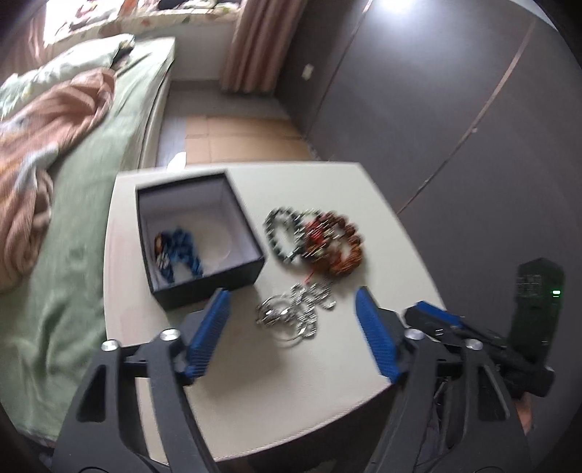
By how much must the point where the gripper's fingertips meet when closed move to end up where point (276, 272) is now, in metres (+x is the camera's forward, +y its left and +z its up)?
(0.124, 0.017, -0.010)

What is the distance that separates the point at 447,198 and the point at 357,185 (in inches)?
15.88

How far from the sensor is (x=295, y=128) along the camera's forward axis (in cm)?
134.8

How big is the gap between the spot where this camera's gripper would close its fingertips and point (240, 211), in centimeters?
11.9

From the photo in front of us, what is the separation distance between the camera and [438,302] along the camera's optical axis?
0.294 m

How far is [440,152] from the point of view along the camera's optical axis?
0.563 m

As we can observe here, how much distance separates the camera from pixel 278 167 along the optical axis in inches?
14.16

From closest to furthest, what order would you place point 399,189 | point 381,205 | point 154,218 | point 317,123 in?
1. point 154,218
2. point 381,205
3. point 399,189
4. point 317,123

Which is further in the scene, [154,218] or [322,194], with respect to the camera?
[322,194]

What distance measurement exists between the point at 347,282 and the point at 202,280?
0.592 feet

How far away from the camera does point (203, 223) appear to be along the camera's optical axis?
0.249 m

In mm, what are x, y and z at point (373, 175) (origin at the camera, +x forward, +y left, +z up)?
(850, -333, 233)

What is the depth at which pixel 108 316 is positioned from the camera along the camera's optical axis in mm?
157

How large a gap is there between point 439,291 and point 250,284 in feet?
2.222

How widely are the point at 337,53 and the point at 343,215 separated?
106.5 centimetres

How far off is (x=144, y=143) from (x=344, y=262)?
657 millimetres

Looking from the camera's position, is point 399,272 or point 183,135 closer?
point 399,272

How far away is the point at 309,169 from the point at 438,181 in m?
0.489

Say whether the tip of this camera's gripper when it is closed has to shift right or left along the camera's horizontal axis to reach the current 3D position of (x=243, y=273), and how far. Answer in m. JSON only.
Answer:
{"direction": "left", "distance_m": 0.042}

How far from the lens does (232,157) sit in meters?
1.014

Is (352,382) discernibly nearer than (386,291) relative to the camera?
Yes

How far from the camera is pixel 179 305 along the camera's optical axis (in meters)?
0.188

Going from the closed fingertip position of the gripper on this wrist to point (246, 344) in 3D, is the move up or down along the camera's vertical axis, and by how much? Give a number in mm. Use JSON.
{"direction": "down", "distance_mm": 74}

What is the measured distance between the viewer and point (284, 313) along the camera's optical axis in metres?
0.228

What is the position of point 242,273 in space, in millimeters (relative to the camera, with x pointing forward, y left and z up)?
(197, 44, -36)

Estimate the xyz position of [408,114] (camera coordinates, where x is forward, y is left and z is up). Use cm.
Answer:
(63.6, -41.7, 42.3)

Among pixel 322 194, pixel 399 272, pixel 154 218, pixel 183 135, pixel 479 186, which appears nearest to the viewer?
pixel 154 218
